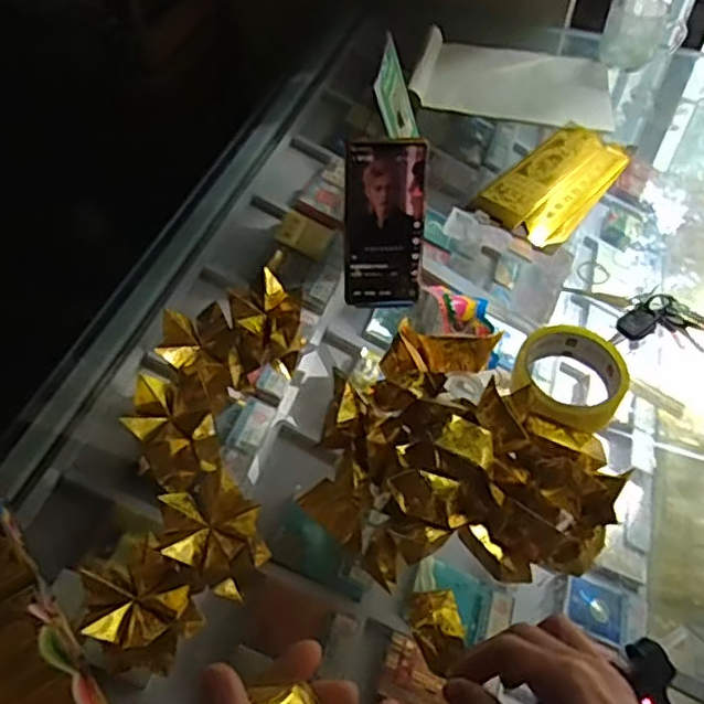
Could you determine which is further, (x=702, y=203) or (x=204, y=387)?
(x=702, y=203)

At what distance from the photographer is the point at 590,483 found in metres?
0.505

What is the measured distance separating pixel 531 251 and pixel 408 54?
1.574 feet

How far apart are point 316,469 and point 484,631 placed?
216 mm

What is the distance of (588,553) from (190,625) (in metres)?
0.290

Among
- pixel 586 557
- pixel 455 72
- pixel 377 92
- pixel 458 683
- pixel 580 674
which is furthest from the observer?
pixel 455 72

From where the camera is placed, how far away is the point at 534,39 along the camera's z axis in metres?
1.098

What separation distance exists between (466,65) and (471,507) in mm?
695

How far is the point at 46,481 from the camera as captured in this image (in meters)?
0.569

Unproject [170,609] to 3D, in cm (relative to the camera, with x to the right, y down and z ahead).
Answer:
(-11.4, 16.1, 42.7)

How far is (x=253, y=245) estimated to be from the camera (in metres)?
0.785

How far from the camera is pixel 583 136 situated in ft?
2.851

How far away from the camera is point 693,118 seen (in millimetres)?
1110

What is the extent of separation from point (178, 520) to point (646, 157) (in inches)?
41.81

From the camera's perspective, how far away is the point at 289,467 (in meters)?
0.662

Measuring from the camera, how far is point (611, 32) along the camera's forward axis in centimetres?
97.8

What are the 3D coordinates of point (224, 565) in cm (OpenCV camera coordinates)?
(-8.6, 14.3, 45.8)

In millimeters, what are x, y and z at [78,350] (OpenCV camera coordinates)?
(-256, -2, 639)

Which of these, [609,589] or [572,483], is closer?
[572,483]

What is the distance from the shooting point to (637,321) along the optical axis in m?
0.657

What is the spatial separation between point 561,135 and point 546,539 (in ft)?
1.836

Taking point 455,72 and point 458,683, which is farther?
point 455,72

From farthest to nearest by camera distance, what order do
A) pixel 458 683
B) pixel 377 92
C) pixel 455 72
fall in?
pixel 455 72 → pixel 377 92 → pixel 458 683
